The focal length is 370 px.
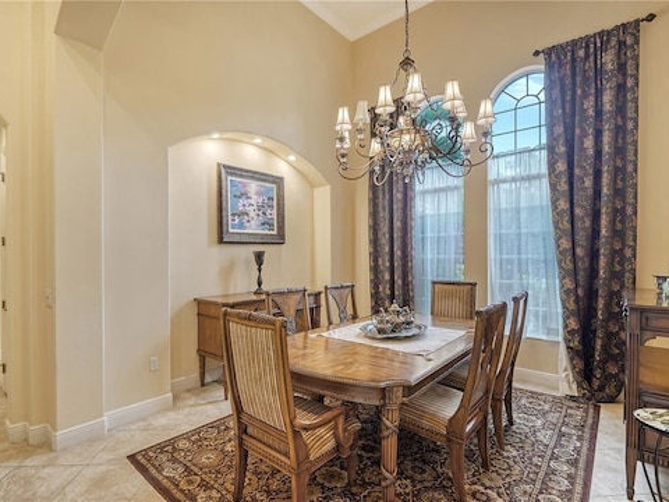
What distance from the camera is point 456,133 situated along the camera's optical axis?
2.73 meters

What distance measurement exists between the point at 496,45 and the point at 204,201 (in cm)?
362

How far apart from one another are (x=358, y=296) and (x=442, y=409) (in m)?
3.16

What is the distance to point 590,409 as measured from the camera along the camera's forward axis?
335 centimetres

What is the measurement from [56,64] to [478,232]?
13.6 ft

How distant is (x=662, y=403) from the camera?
215 centimetres

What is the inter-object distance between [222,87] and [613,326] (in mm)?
4338

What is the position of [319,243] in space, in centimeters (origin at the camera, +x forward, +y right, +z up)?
(514, -22, 11)

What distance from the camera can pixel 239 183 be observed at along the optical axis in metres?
4.12

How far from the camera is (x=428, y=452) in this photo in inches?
99.6

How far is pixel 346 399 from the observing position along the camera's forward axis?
1.85 metres

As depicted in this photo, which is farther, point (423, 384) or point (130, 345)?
point (130, 345)

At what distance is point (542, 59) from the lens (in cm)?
392

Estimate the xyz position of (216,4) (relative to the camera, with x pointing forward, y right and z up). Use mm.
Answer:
(3635, -1205, 2494)

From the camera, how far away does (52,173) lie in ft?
7.96

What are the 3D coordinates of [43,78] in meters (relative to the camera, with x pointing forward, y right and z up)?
(2.48, -2.10, 1.24)

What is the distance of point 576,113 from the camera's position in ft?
11.9

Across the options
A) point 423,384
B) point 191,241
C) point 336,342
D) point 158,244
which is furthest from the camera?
point 191,241

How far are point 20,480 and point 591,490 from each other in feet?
11.0

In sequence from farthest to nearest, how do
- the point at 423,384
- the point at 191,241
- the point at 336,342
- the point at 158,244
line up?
the point at 191,241, the point at 158,244, the point at 336,342, the point at 423,384

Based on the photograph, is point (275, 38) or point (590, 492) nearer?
point (590, 492)

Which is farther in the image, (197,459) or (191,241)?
(191,241)

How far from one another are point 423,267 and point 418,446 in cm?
249
